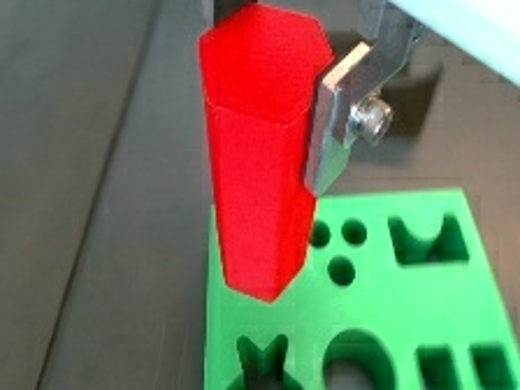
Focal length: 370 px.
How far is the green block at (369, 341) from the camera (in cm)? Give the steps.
True span ≈ 22.4 cm
Opposite edges: (207, 341), (514, 341)
Span in the image = 514 - 207 = 307 px
Distance from the camera = focal length * true span / span in the image = 370 * 22.4 / 307 = 27.0 cm
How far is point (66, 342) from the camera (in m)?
0.327
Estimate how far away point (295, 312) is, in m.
0.279
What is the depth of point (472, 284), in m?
0.283
